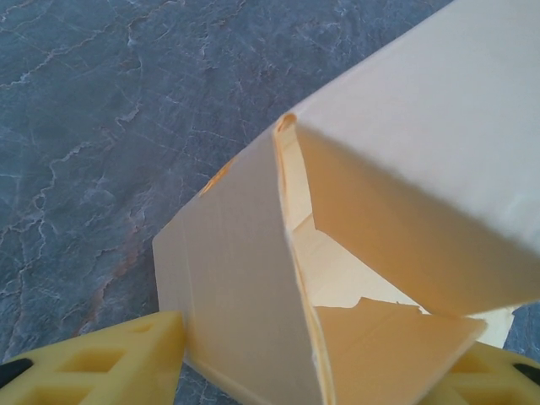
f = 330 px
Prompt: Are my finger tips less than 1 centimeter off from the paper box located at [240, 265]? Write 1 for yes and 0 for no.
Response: 0

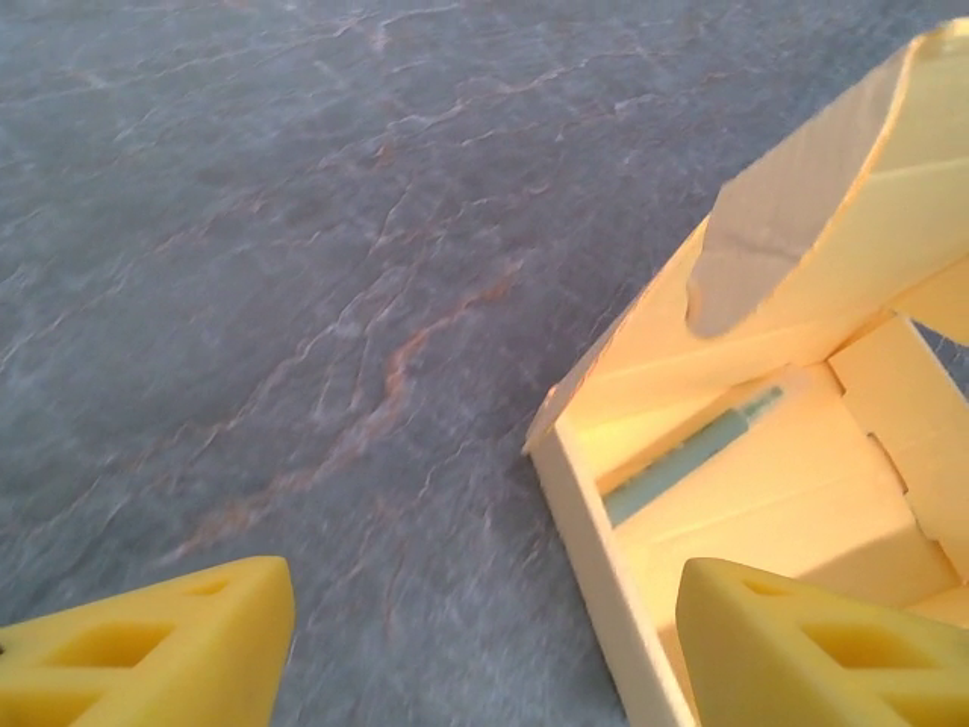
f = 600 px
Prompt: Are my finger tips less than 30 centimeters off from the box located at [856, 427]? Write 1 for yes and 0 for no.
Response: 1

